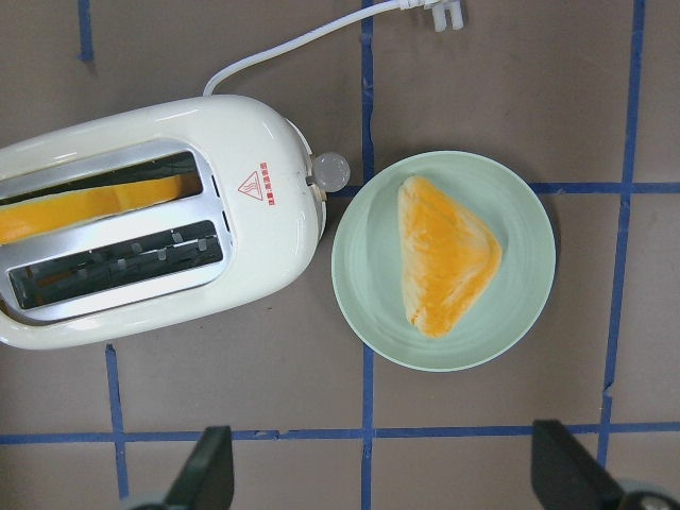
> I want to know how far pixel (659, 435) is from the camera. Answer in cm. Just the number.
49.1
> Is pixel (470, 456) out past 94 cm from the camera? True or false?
False
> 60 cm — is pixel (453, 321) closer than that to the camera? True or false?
True
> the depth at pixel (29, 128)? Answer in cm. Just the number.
43.0
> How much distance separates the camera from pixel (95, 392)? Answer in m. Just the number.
0.471
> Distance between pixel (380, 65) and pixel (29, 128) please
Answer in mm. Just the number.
314
